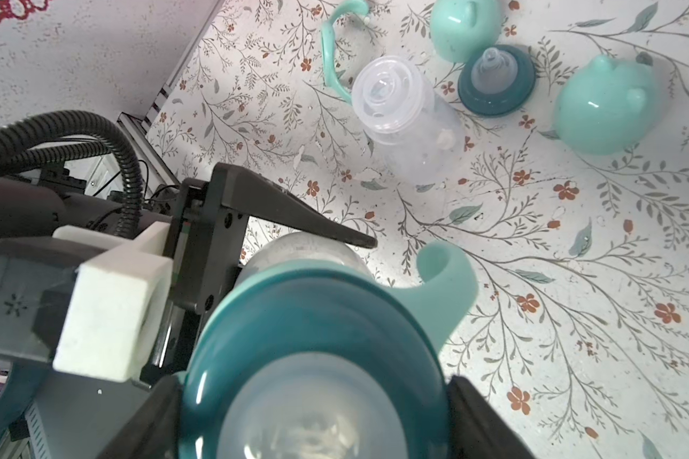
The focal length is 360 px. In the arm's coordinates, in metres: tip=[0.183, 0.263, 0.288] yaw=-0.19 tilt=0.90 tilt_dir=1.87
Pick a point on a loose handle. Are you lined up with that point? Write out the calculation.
Loose handle: pixel (329, 43)
Where the gripper would land if lowered straight down: (317, 400)
Error right in the picture ≈ -0.104 m, ignoring height (the point only appears right of the landing spot because of the viewpoint)
Error up in the picture ≈ 0.286 m
Picture right, in the arm's axes = (cos(yaw), sin(yaw)) = (cos(-0.19), sin(-0.19)) = (0.982, -0.189)
Picture up, in the arm's axes = (-sin(yaw), cos(yaw)) = (0.189, 0.982)
Move = error right × picture right + error up × picture up = -0.104 × (0.982, -0.189) + 0.286 × (0.189, 0.982) = (-0.048, 0.301) m
Goal = tip + move = (0.183, 0.263) + (-0.048, 0.301) = (0.135, 0.564) m
Distance to move = √((-0.048)² + 0.301²) = 0.305 m
Lined up (within 0.02 m)? 0.305 ≥ 0.02, so no
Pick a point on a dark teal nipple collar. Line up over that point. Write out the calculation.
Dark teal nipple collar: pixel (305, 319)
Where the gripper would land if lowered straight down: (317, 400)
Error right in the picture ≈ 0.010 m, ignoring height (the point only appears left of the landing spot because of the viewpoint)
Error up in the picture ≈ 0.019 m
Picture right, in the arm's axes = (cos(yaw), sin(yaw)) = (cos(-0.19), sin(-0.19)) = (0.982, -0.189)
Picture up, in the arm's axes = (-sin(yaw), cos(yaw)) = (0.189, 0.982)
Move = error right × picture right + error up × picture up = 0.010 × (0.982, -0.189) + 0.019 × (0.189, 0.982) = (0.013, 0.017) m
Goal = tip + move = (0.183, 0.263) + (0.013, 0.017) = (0.196, 0.280) m
Distance to move = √(0.013² + 0.017²) = 0.021 m
Already lined up (within 0.02 m)? 0.021 ≥ 0.02, so no
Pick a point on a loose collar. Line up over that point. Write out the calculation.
Loose collar: pixel (497, 82)
Where the gripper would land if lowered straight down: (317, 400)
Error right in the picture ≈ 0.050 m
Error up in the picture ≈ 0.211 m
Picture right, in the arm's axes = (cos(yaw), sin(yaw)) = (cos(-0.19), sin(-0.19)) = (0.982, -0.189)
Picture up, in the arm's axes = (-sin(yaw), cos(yaw)) = (0.189, 0.982)
Move = error right × picture right + error up × picture up = 0.050 × (0.982, -0.189) + 0.211 × (0.189, 0.982) = (0.089, 0.198) m
Goal = tip + move = (0.183, 0.263) + (0.089, 0.198) = (0.272, 0.461) m
Distance to move = √(0.089² + 0.198²) = 0.217 m
Already lined up (within 0.02 m)? 0.217 ≥ 0.02, so no
